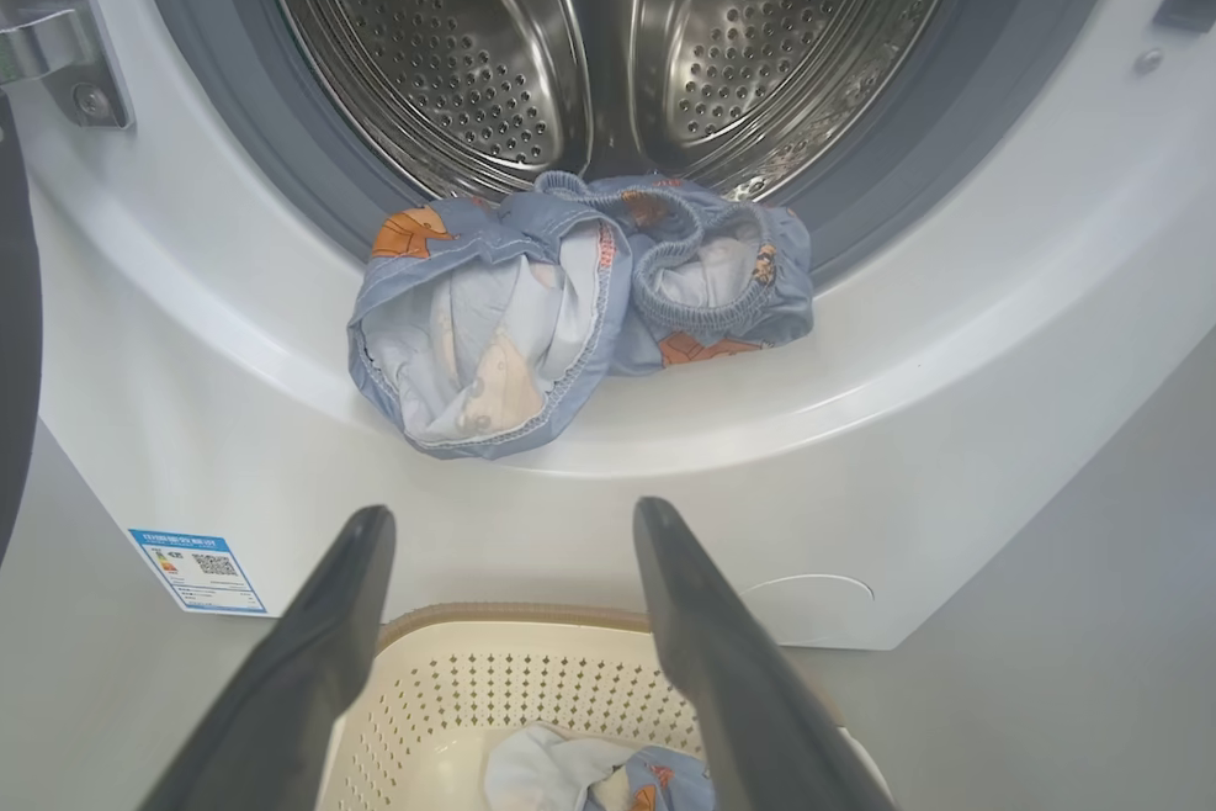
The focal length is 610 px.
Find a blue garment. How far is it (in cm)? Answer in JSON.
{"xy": [627, 276], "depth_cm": 25.1}
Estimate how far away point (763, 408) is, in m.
0.317
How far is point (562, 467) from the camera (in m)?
0.339
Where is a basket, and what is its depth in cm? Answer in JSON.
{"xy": [486, 667], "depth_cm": 39.3}
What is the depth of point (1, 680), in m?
0.438
